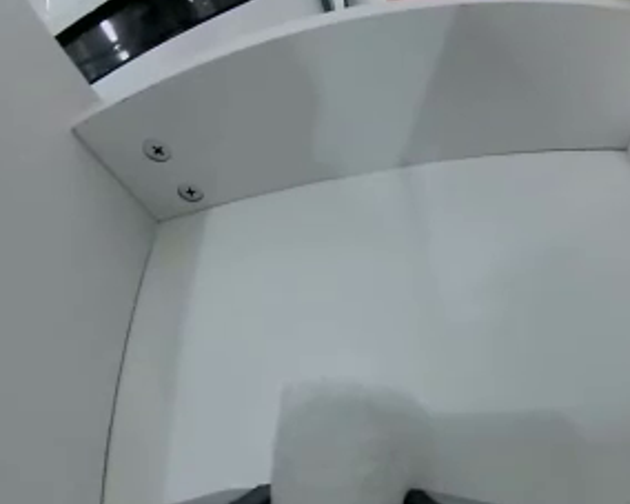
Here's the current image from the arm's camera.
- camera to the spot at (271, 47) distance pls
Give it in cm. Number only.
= 13.5
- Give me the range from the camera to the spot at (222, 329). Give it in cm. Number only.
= 15.4
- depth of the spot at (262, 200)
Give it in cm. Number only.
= 19.7
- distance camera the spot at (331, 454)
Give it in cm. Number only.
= 8.2
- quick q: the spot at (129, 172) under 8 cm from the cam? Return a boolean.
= false
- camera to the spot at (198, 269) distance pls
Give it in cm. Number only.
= 18.1
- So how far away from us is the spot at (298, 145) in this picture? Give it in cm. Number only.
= 17.4
